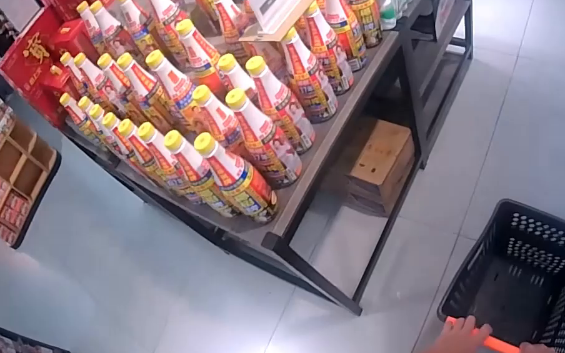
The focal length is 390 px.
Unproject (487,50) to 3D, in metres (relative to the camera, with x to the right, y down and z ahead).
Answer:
(1.243, -0.814, 2.093)

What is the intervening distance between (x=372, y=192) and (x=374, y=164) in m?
0.114

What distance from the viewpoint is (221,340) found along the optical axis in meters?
1.748

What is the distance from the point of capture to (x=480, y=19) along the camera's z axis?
2.306 meters

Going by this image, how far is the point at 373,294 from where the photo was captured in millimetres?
1562

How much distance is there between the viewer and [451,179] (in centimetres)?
167.6

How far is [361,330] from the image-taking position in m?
1.569

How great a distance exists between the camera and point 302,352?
162.2cm

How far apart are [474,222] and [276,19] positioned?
4.007ft

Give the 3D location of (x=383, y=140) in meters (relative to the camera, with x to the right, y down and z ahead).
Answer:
(0.405, -0.146, 1.527)

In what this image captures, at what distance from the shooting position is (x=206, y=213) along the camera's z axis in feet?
3.392

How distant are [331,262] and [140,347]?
117.6 centimetres

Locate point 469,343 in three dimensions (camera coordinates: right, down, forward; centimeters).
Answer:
(31.1, 30.0, 57.6)

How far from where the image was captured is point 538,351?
1.706 feet

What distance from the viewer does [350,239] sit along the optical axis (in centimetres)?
174.7

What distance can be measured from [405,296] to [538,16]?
1.965m
